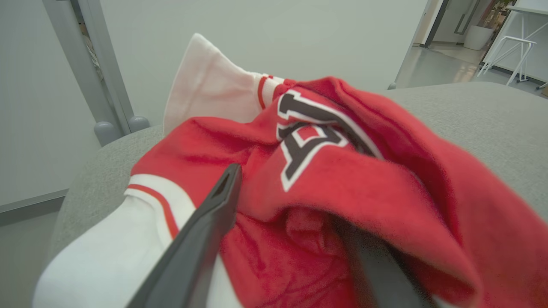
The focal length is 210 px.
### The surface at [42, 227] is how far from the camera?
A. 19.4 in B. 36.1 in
A

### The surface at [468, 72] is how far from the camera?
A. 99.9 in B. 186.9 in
A

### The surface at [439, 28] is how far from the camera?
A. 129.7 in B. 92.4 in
A

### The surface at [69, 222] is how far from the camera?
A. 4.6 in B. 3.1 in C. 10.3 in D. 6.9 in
D

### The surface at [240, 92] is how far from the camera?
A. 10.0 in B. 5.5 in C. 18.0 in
B

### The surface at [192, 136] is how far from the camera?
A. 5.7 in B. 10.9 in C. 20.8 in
A

